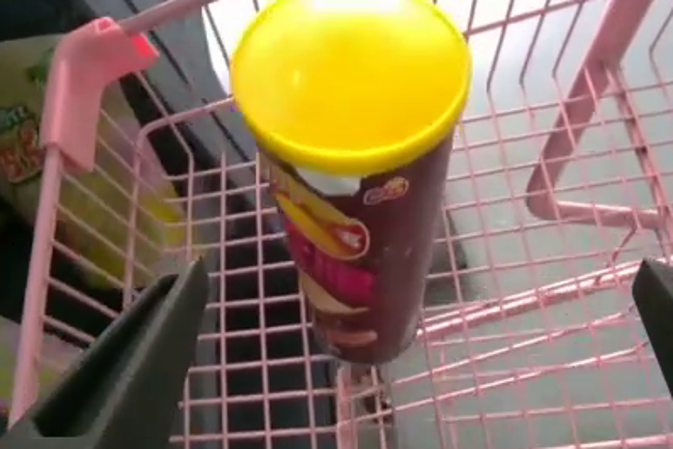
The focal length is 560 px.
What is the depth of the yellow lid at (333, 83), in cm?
16.1
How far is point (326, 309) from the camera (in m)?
0.27
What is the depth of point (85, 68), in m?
0.31
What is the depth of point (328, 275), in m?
0.23
